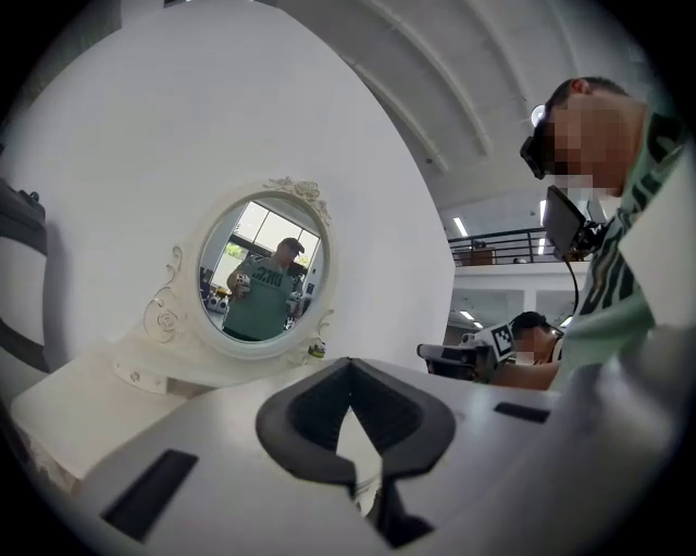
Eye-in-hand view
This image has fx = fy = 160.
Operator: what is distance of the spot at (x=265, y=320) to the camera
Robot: The depth is 0.562 meters.
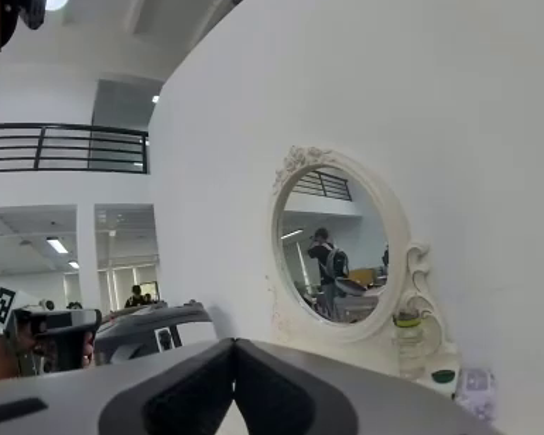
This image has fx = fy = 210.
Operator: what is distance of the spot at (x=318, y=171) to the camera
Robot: The depth is 0.765 meters.
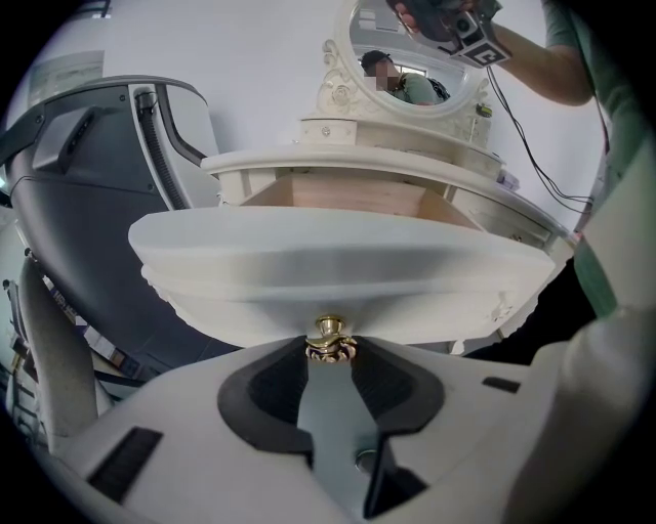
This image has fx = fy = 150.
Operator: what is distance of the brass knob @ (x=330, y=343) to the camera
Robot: The depth is 0.085 meters.
